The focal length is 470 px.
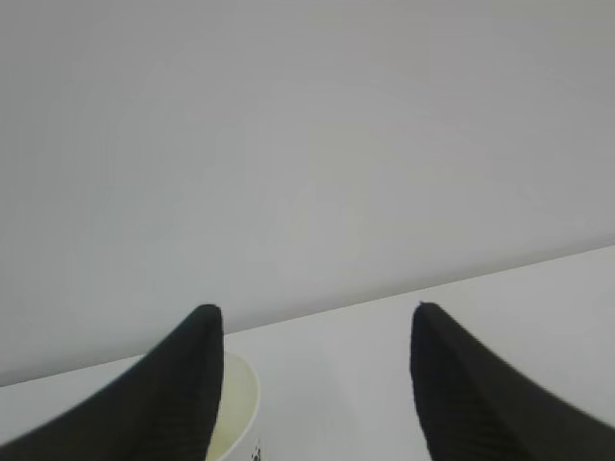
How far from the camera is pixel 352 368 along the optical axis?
0.44 metres

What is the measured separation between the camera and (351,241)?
0.49 m

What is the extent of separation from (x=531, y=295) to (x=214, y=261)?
335 millimetres

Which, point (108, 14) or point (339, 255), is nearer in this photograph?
point (108, 14)

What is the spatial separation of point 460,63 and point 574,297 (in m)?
0.27

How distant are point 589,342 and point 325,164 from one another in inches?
11.65

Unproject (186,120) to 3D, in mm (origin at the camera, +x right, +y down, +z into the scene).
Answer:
(-97, -76, 382)

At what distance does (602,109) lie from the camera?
0.48 metres

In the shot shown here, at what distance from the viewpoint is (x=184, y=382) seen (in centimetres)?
8.8

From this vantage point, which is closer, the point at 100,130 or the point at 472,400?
the point at 472,400

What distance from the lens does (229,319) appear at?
0.51 metres

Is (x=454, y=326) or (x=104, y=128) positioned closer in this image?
(x=454, y=326)

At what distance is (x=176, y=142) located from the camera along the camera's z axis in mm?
389

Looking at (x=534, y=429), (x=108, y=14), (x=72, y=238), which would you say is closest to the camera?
(x=534, y=429)

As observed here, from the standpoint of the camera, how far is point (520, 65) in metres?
0.43

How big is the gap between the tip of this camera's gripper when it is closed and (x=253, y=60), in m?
0.29

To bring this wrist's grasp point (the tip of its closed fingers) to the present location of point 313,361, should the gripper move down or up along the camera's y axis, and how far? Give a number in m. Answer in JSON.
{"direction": "down", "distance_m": 0.108}

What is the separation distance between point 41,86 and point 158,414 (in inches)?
13.38

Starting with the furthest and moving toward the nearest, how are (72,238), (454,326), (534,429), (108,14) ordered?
(72,238)
(108,14)
(454,326)
(534,429)

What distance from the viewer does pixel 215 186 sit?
0.42 meters

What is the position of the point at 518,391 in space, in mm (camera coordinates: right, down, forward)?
(35, 29, 79)

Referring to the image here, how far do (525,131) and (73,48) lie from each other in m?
0.41

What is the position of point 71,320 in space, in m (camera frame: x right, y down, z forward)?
(-0.226, 0.101, 0.456)

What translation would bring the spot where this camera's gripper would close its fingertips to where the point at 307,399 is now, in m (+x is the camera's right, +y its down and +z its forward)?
(-0.002, 0.129, 0.292)

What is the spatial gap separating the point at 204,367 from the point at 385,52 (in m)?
0.35

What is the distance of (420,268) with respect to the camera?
539mm

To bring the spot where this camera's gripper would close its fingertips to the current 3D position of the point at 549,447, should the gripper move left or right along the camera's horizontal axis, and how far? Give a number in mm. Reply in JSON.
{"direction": "right", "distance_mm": 30}
